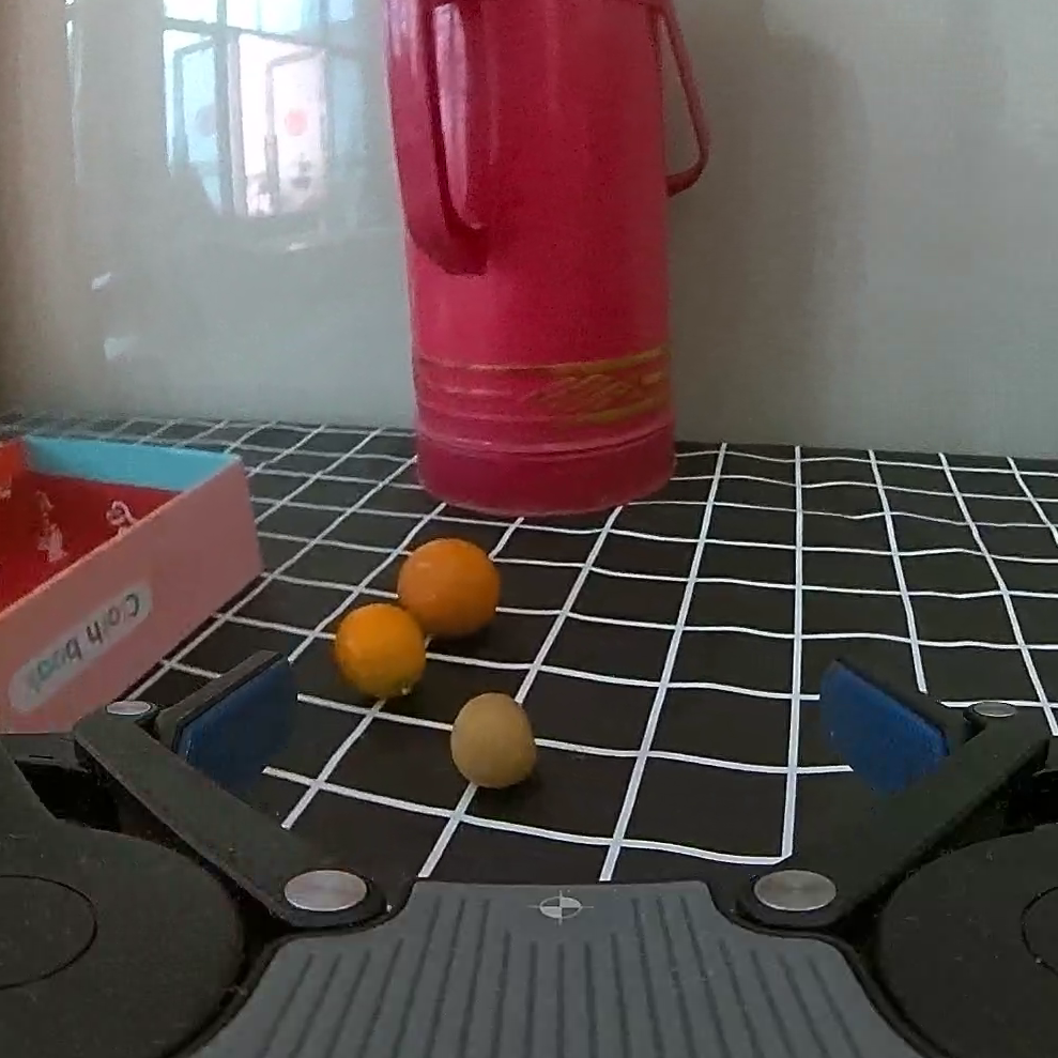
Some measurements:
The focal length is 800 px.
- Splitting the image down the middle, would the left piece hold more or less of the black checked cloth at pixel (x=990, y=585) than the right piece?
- Less.
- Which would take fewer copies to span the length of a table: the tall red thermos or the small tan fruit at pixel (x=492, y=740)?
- The tall red thermos.
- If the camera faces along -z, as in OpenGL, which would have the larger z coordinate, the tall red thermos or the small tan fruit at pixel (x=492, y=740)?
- The small tan fruit.
